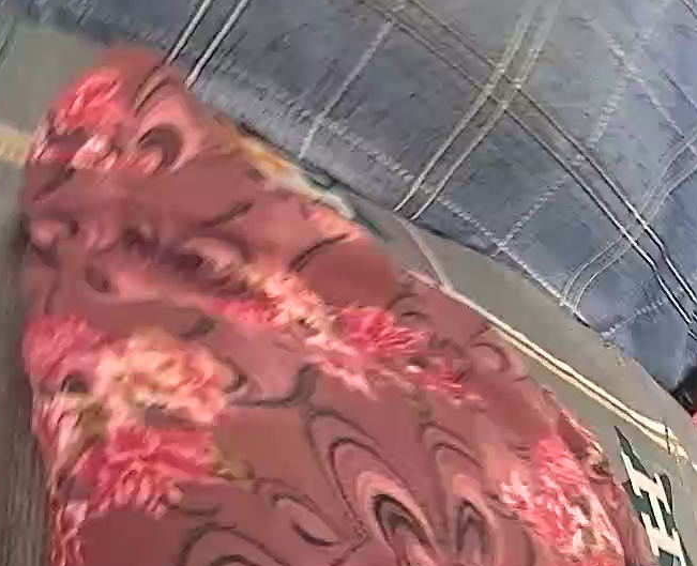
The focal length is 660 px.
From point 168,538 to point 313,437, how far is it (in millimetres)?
38

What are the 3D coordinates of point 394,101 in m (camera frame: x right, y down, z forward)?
(0.028, -0.095, 0.339)

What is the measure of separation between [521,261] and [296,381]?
1.074ft

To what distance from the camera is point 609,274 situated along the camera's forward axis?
461mm

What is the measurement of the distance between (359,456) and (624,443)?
0.285m

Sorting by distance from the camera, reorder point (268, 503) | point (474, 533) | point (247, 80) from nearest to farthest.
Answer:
point (268, 503) → point (474, 533) → point (247, 80)

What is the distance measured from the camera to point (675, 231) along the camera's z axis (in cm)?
45.9

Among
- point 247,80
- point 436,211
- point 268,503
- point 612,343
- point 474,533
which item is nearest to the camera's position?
point 268,503

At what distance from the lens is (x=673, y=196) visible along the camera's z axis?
1.448 feet

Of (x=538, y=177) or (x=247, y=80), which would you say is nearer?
(x=247, y=80)

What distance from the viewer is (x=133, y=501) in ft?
0.327

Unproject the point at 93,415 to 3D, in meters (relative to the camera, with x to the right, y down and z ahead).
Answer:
(-0.045, 0.023, 0.110)

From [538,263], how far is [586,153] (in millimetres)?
84

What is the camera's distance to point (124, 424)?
110 millimetres

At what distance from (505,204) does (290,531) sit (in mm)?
327

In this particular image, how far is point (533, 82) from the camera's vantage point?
365 millimetres

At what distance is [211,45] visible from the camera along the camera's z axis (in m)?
0.288

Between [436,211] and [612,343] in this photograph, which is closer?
[436,211]

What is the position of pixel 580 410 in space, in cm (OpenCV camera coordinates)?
(12.8, 6.0, 33.8)

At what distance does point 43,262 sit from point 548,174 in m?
0.335

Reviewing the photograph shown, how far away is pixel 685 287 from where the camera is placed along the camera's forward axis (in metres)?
0.494

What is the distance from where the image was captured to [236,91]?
11.91 inches

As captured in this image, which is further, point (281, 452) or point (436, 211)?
point (436, 211)
